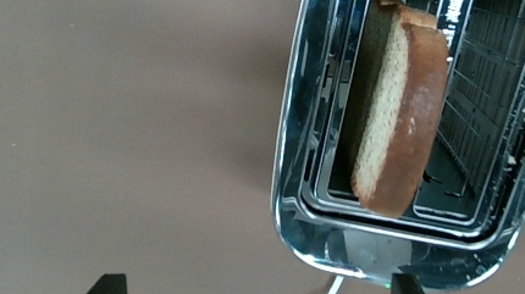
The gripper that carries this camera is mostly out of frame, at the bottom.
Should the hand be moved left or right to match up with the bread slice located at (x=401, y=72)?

right

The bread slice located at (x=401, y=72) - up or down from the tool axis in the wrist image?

up

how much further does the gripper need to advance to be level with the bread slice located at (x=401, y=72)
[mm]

62

